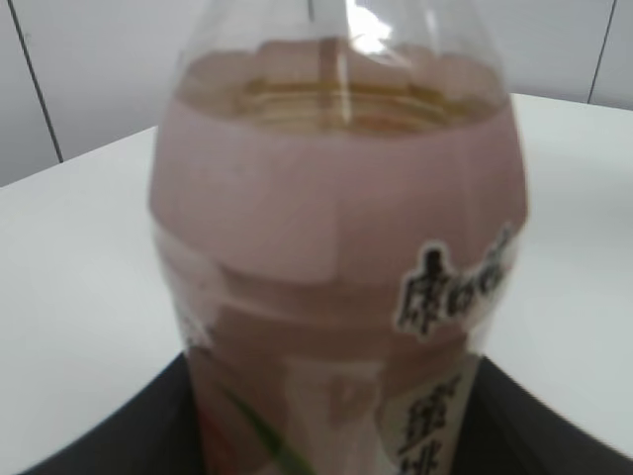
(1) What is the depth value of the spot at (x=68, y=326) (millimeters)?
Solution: roughly 265 millimeters
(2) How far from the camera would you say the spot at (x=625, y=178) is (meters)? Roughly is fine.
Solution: roughly 0.42 meters
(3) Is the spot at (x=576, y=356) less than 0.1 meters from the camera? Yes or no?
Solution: no
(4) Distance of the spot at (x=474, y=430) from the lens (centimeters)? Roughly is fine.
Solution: roughly 9 centimeters
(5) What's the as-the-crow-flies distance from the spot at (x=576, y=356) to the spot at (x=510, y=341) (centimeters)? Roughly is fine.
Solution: roughly 3 centimeters
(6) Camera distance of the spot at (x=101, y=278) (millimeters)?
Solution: roughly 297 millimeters
